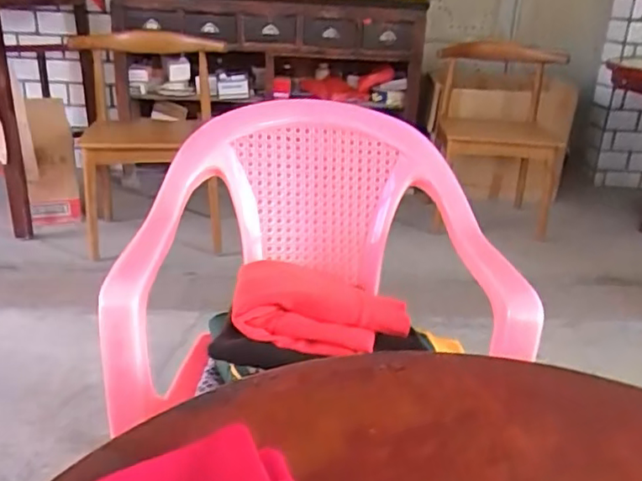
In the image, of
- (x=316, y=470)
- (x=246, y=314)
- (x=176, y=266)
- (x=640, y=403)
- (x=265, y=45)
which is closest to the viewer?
(x=316, y=470)

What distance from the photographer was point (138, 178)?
2483mm

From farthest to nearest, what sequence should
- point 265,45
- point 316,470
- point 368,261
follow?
point 265,45 > point 368,261 > point 316,470

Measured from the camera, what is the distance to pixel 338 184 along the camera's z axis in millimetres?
992

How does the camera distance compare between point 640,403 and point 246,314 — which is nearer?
point 640,403

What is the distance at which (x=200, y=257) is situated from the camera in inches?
79.49

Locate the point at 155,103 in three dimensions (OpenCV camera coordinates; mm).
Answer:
(-705, -586, 2511)

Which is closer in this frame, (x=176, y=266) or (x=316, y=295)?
(x=316, y=295)

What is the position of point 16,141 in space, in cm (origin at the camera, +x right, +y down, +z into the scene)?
(-101.4, -32.9, 195.8)

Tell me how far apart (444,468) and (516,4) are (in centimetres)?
256.1

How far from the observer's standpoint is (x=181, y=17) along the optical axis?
7.756 ft

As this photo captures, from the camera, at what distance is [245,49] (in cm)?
232.6

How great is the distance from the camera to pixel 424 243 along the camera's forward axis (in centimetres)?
219.5

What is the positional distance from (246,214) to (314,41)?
4.797ft

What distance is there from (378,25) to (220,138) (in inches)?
58.98

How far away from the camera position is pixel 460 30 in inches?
101.04

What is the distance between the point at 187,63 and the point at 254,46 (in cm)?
27.9

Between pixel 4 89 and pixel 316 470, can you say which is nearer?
pixel 316 470

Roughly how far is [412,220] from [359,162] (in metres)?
1.302

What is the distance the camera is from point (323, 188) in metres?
0.993

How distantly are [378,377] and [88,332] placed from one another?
4.003 ft

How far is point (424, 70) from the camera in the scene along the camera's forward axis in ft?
7.689

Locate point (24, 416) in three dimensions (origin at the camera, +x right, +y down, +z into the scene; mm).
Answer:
(-642, 381, 1274)
